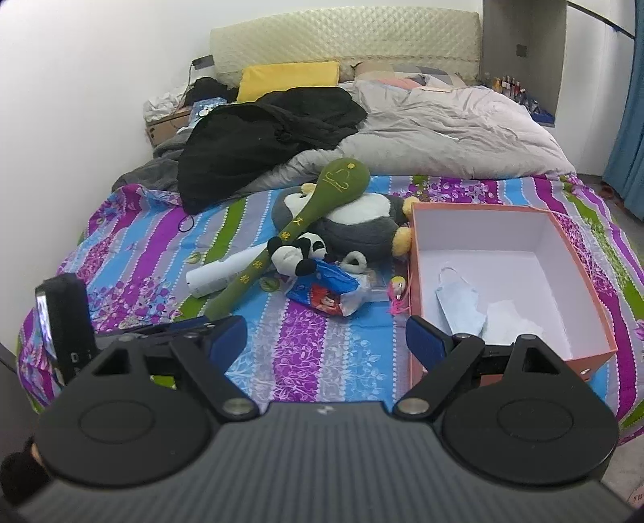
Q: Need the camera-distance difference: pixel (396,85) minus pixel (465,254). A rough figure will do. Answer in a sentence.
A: Depth-wise, pixel (396,85) exceeds pixel (465,254) by 582 mm.
